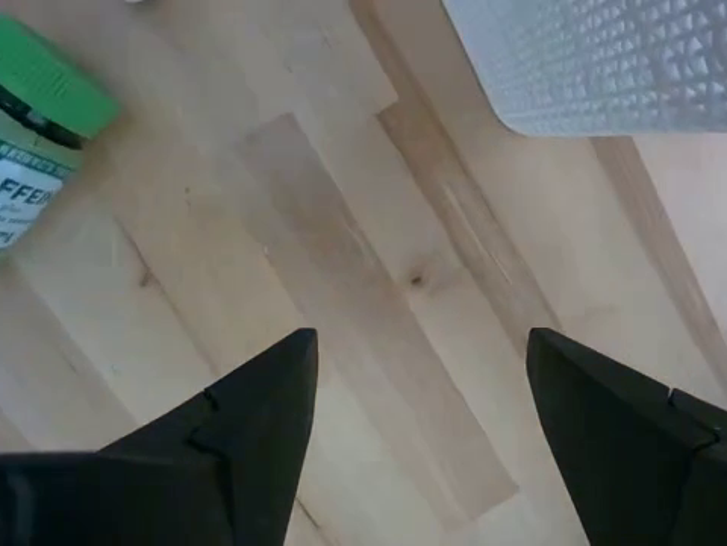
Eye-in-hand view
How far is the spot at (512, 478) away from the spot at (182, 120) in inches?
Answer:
Approximately 9.0 in.
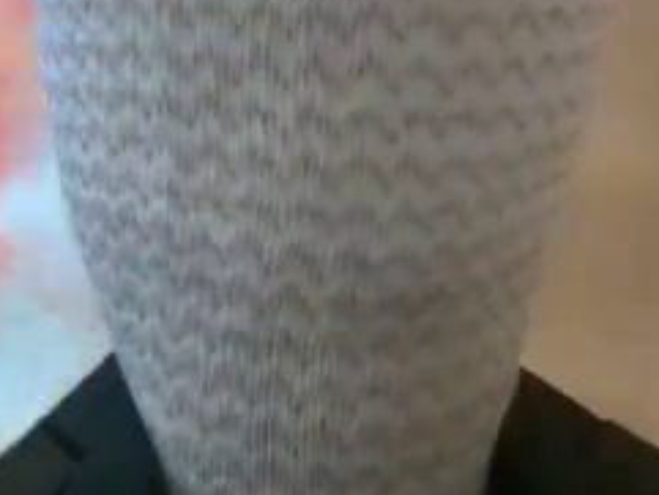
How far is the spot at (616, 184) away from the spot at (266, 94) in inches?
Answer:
Approximately 4.1 in.
